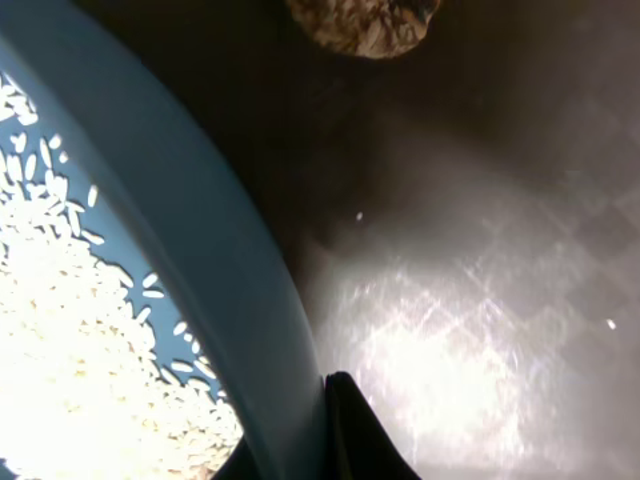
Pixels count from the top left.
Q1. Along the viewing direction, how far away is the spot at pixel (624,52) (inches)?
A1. 4 inches

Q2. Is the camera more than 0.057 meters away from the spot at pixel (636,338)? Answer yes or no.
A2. yes

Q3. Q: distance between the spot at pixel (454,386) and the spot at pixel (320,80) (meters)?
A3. 0.10 meters

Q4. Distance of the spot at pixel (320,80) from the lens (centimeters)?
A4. 11 centimeters

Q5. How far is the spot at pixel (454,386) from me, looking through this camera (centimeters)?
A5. 13 centimeters

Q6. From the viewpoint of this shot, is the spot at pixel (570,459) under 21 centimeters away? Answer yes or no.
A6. yes

